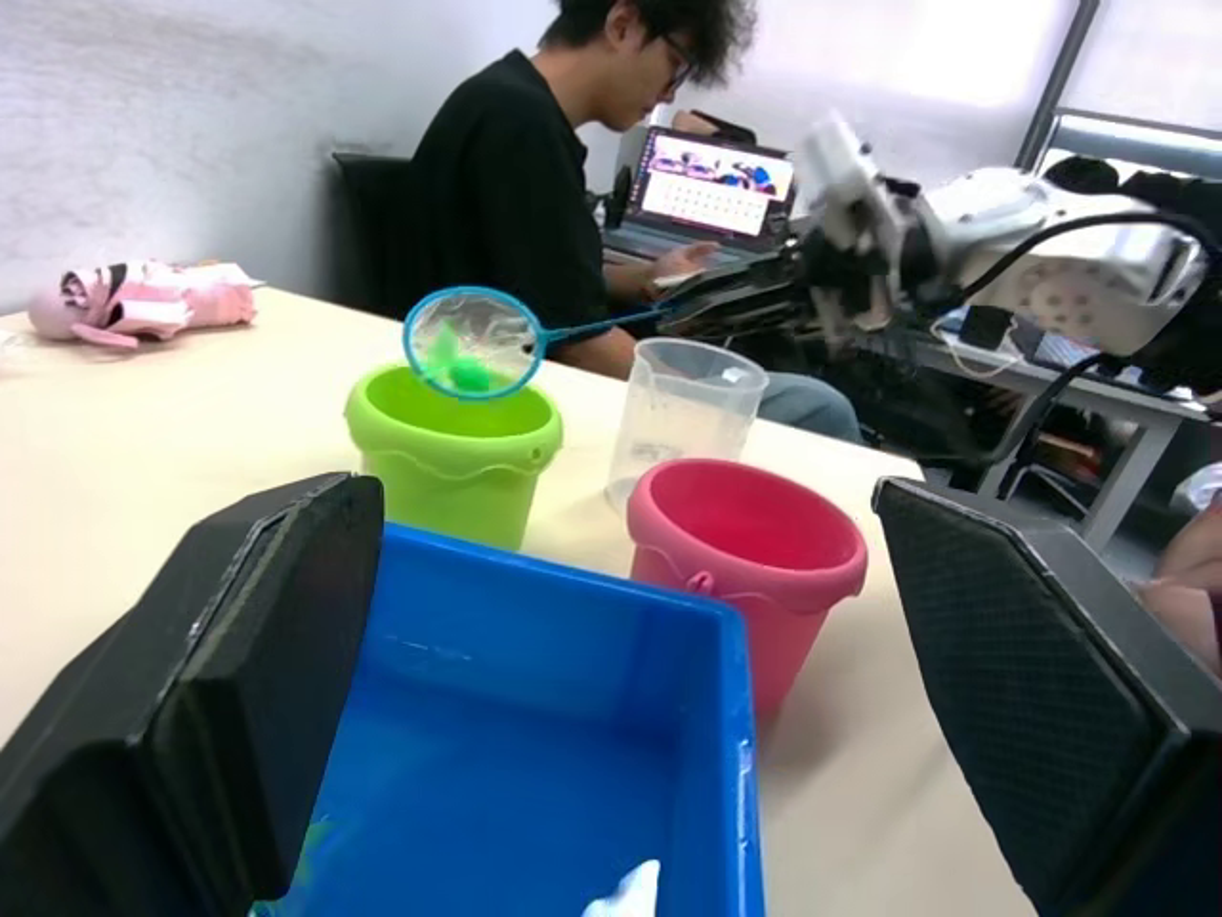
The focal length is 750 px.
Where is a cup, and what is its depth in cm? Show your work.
Pixel: (715, 402)
Edge pixels: (623, 419), (744, 445)
Size in pixels = √((744 - 623)² + (445 - 419)²) = 124 px
True size ≈ 7.8 cm
Depth = focal length · true size / size in pixels = 750 · 7.8 / 124 = 47.2 cm
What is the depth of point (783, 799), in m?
0.30
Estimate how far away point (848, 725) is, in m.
0.36
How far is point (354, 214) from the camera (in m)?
1.00
